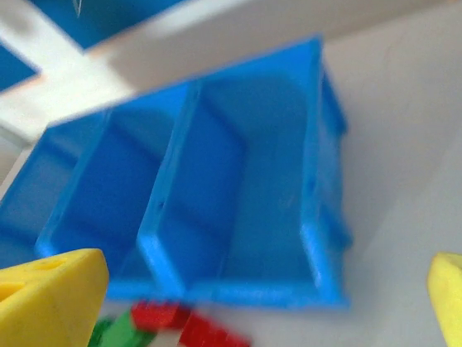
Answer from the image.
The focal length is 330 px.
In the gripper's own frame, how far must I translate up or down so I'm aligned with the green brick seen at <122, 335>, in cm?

24.7 cm down

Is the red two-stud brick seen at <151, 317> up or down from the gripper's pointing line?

down

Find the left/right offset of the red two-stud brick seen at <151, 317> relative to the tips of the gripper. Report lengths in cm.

11.5 cm to the left

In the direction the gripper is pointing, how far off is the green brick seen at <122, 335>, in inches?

around 5.5 in

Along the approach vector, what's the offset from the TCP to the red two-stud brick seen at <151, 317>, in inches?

around 5.7 in

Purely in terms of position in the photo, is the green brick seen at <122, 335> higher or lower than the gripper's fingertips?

lower

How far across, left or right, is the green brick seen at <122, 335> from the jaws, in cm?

14.8 cm to the left

